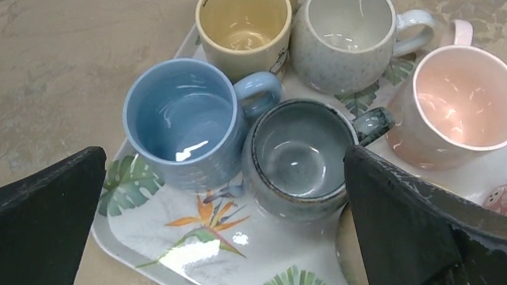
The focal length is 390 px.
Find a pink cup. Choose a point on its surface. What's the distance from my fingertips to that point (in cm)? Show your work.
Where the fingertips would meet: at (223, 156), depth ≈ 14.8 cm
Pink cup: at (460, 109), depth ≈ 35.4 cm
Forward = object depth - fingertip depth = 35.4 - 14.8 = 20.6 cm
Right of the fingertips ≈ 20.4 cm
Down from the fingertips ≈ -0.7 cm
Total distance = √(forward² + right² + down²) = √(20.6² + 20.4² + (-0.7)²) = 29.0 cm
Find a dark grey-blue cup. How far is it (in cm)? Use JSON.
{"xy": [296, 144], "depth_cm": 36.3}
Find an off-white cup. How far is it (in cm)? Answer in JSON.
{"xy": [348, 23], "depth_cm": 37.6}
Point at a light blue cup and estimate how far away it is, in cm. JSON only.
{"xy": [184, 116], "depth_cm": 37.7}
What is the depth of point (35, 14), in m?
0.46
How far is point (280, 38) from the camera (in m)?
0.32
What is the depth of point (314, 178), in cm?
35.4
